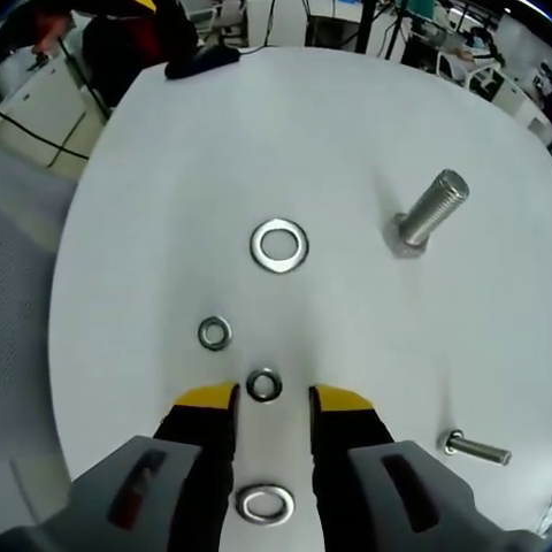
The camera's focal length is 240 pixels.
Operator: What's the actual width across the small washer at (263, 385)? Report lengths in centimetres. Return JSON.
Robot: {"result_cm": 1.9}
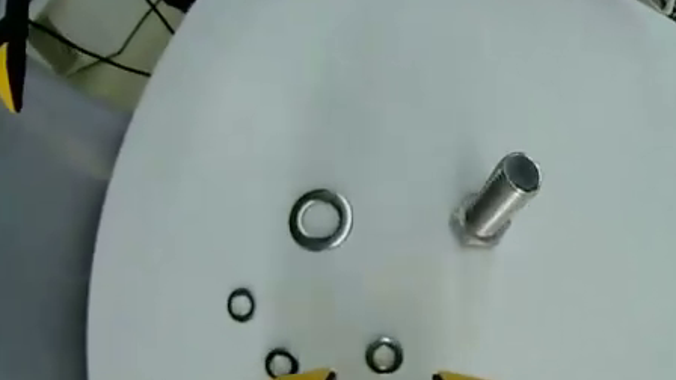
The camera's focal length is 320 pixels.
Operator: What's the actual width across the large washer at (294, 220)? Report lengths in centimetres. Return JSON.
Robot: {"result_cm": 3.6}
